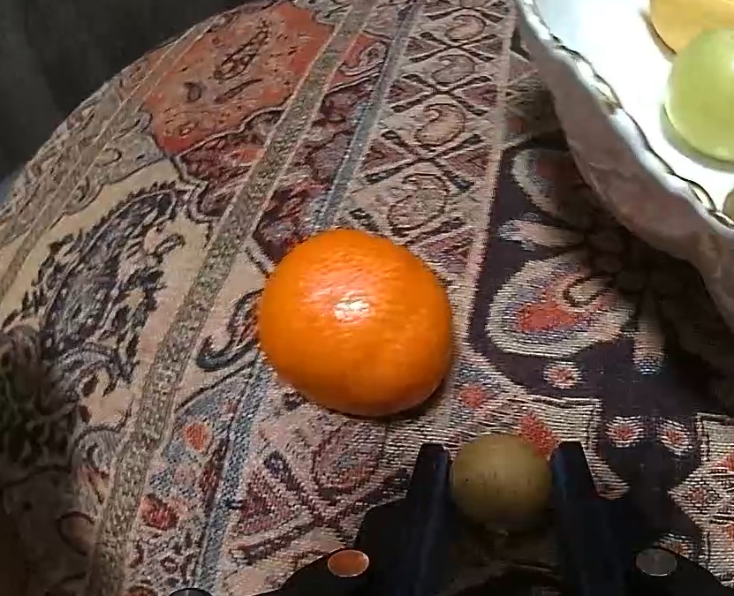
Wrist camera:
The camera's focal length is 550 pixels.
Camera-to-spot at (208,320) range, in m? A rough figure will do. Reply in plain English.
It's roughly 0.16 m from the lens.
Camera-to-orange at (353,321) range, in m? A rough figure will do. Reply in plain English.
It's roughly 0.11 m from the lens.
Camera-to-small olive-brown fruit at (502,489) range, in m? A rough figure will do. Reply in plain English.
It's roughly 0.10 m from the lens.
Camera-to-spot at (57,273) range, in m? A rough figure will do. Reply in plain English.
It's roughly 0.19 m from the lens.
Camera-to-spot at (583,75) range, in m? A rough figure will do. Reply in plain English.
It's roughly 0.09 m from the lens.
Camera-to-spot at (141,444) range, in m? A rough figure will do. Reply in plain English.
It's roughly 0.14 m from the lens.
